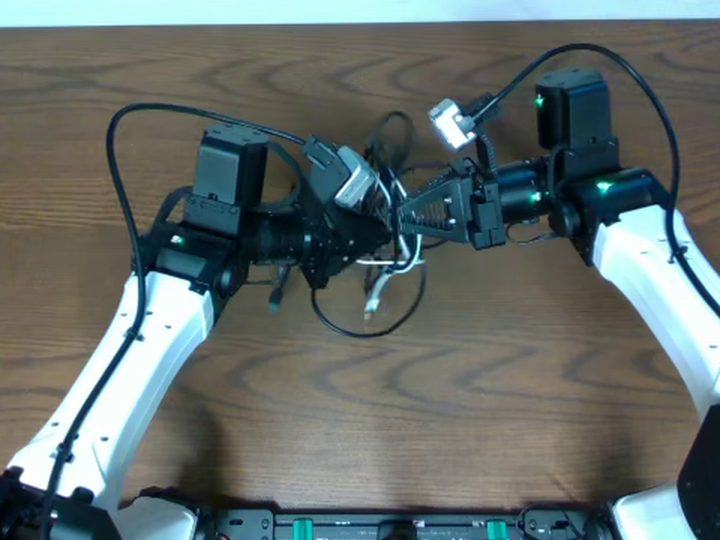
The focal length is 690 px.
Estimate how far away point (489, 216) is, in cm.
64.3
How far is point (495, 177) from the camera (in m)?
0.61
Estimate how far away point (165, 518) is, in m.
0.64
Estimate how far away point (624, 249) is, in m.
0.53
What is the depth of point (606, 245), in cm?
54.8
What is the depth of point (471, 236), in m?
0.66
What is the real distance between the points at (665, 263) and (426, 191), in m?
0.22
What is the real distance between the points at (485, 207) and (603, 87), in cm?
14.9
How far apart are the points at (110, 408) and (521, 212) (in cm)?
40.1
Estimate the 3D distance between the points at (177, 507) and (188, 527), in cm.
2.7
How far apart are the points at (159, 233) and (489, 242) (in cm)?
29.2
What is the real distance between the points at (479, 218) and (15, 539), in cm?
45.9
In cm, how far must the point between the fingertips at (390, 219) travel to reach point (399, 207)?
1.6
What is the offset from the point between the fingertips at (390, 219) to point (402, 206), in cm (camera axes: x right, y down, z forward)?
1.1, -1.2, -1.0
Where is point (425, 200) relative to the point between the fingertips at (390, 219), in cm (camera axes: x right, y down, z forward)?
3.1, -1.7, -1.6
